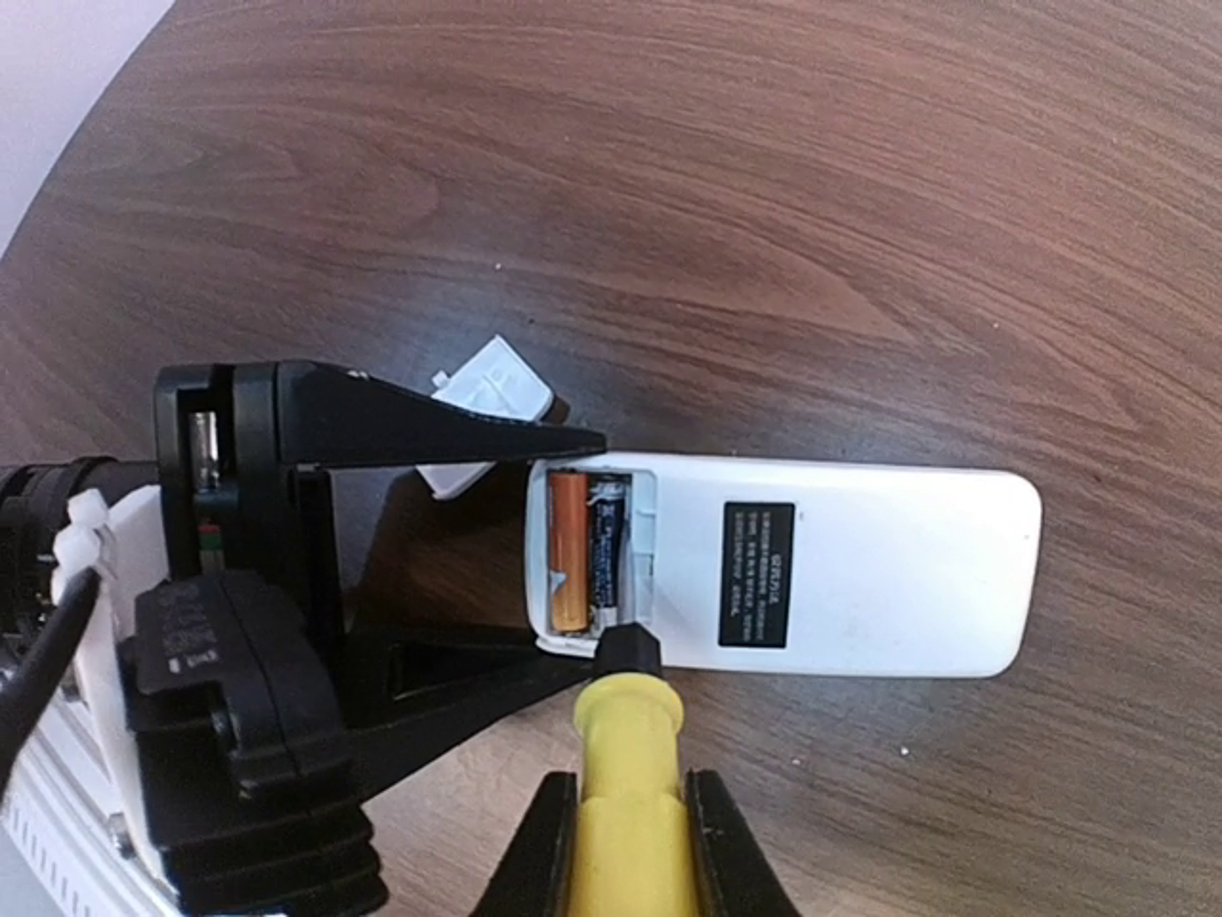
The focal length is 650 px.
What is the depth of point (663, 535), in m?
0.155
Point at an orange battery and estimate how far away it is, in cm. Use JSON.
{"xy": [566, 486], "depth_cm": 15.9}
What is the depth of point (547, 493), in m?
0.162
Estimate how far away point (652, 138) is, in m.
0.222
